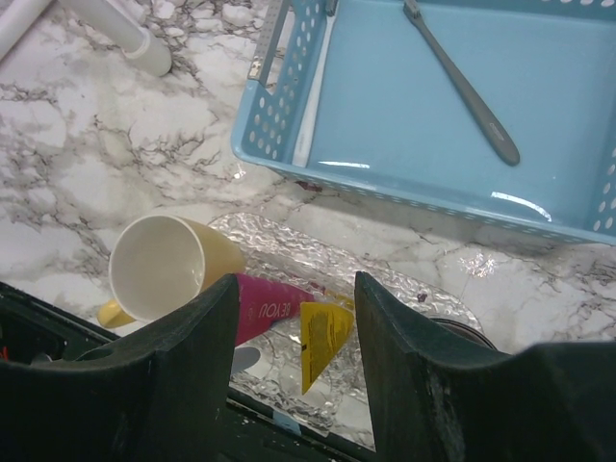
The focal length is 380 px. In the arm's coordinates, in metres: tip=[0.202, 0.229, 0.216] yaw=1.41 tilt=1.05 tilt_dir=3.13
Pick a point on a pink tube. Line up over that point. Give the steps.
Pink tube: at (275, 306)
Spot straight below the gripper: (361, 289)
Gap right in the picture ≈ -0.046 m
Gap up in the picture ≈ -0.012 m
Picture right, in the arm's axes = (cos(yaw), sin(yaw)) = (cos(1.41), sin(1.41)) = (0.160, 0.987)
Picture up, in the arm's axes = (-sin(yaw), cos(yaw)) = (-0.987, 0.160)
Move = gap right × picture right + gap up × picture up = -0.046 × (0.160, 0.987) + (-0.012) × (-0.987, 0.160) = (0.004, -0.047) m
Target = tip + move = (0.202, 0.229) + (0.004, -0.047) = (0.206, 0.182) m
Distance to move = √(0.004² + (-0.047)²) = 0.047 m
Lined up to begin with (within 0.02 m)? 0.047 ≥ 0.02, so no
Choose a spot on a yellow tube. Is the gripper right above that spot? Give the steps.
Yellow tube: at (322, 338)
Spot straight below the gripper: (361, 289)
Gap right in the picture ≈ -0.007 m
Gap up in the picture ≈ -0.030 m
Picture right, in the arm's axes = (cos(yaw), sin(yaw)) = (cos(1.41), sin(1.41)) = (0.160, 0.987)
Picture up, in the arm's axes = (-sin(yaw), cos(yaw)) = (-0.987, 0.160)
Move = gap right × picture right + gap up × picture up = -0.007 × (0.160, 0.987) + (-0.030) × (-0.987, 0.160) = (0.028, -0.012) m
Target = tip + move = (0.202, 0.229) + (0.028, -0.012) = (0.230, 0.217) m
Distance to move = √(0.028² + (-0.012)²) = 0.030 m
Lined up (within 0.02 m)? 0.030 ≥ 0.02, so no
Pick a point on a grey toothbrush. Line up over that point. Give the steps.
Grey toothbrush: at (464, 84)
Spot straight below the gripper: (361, 289)
Gap right in the picture ≈ 0.099 m
Gap up in the picture ≈ 0.176 m
Picture right, in the arm's axes = (cos(yaw), sin(yaw)) = (cos(1.41), sin(1.41)) = (0.160, 0.987)
Picture up, in the arm's axes = (-sin(yaw), cos(yaw)) = (-0.987, 0.160)
Move = gap right × picture right + gap up × picture up = 0.099 × (0.160, 0.987) + 0.176 × (-0.987, 0.160) = (-0.158, 0.126) m
Target = tip + move = (0.202, 0.229) + (-0.158, 0.126) = (0.044, 0.355) m
Distance to move = √((-0.158)² + 0.126²) = 0.202 m
Lined up to begin with (within 0.02 m)? 0.202 ≥ 0.02, so no
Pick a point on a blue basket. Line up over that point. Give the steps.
Blue basket: at (289, 145)
Spot straight below the gripper: (361, 289)
Gap right in the picture ≈ -0.064 m
Gap up in the picture ≈ 0.138 m
Picture right, in the arm's axes = (cos(yaw), sin(yaw)) = (cos(1.41), sin(1.41)) = (0.160, 0.987)
Picture up, in the arm's axes = (-sin(yaw), cos(yaw)) = (-0.987, 0.160)
Move = gap right × picture right + gap up × picture up = -0.064 × (0.160, 0.987) + 0.138 × (-0.987, 0.160) = (-0.146, -0.041) m
Target = tip + move = (0.202, 0.229) + (-0.146, -0.041) = (0.056, 0.188) m
Distance to move = √((-0.146)² + (-0.041)²) = 0.152 m
Lined up to begin with (within 0.02 m)? 0.152 ≥ 0.02, so no
